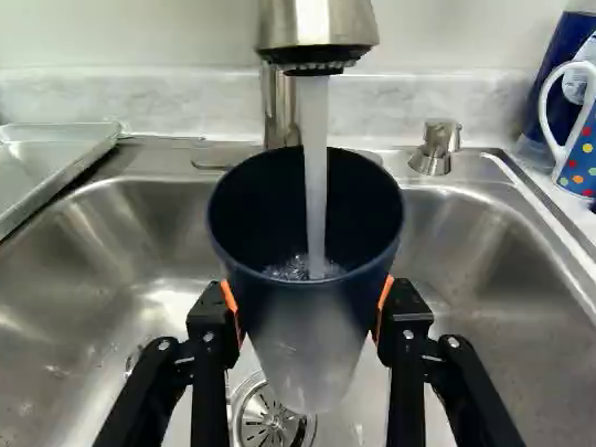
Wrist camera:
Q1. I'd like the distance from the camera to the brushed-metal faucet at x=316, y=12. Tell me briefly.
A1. The brushed-metal faucet at x=316, y=12 appears at a camera distance of 3.5 in.

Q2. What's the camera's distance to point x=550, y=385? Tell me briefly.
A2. Point x=550, y=385 has a depth from the camera of 8.9 in.

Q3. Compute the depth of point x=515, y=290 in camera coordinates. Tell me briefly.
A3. Point x=515, y=290 appears at a camera distance of 10.9 in.

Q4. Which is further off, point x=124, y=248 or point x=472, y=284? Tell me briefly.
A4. Looking at point x=124, y=248 and point x=472, y=284, the one further back is point x=124, y=248.

